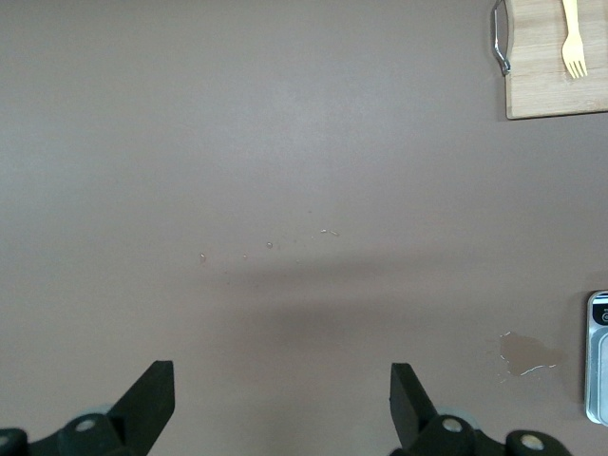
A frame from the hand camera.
**So how far is the point at (181, 436) from the point at (547, 161)? Report lengths in centimetres. Round it. Return JSON.**
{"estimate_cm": 70}

**What distance separates the point at (580, 75) from the camera? Report lengths in centimetres. Round it. Return JSON.**
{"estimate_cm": 49}

**Which object has the greater depth, the point at (181, 436) or the point at (245, 66)? Return JSON.**
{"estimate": "point at (181, 436)"}

**What's the straight distance from the point at (132, 94) over to the point at (245, 66)? Report lengths in centimetres. Round it. Return JSON.**
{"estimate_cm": 17}

**From the camera, how far is the point at (132, 94)? Report lengths in centimetres. Round it. Return JSON.**
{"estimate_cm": 52}

**Quick one: depth of the point at (547, 161)? Report lengths in centimetres. Round it. Return JSON.**
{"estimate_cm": 51}

